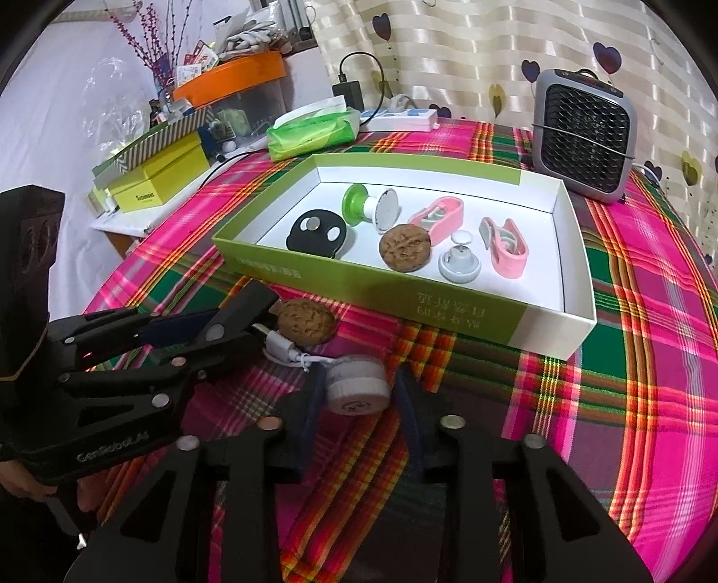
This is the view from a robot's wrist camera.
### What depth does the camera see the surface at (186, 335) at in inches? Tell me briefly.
Looks like 5.8 inches.

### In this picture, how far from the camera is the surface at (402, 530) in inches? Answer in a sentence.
It's about 3.3 inches away.

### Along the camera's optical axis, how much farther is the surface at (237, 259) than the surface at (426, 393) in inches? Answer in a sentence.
The gap is 3.6 inches.

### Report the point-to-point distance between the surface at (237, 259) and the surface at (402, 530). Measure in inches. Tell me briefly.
7.6 inches or so.

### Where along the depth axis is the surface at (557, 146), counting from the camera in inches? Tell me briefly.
Estimated at 7.5 inches.

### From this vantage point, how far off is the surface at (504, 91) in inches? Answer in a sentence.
The surface at (504, 91) sits about 13.2 inches away.

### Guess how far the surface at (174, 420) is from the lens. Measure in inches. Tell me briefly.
Roughly 3.0 inches from the viewpoint.

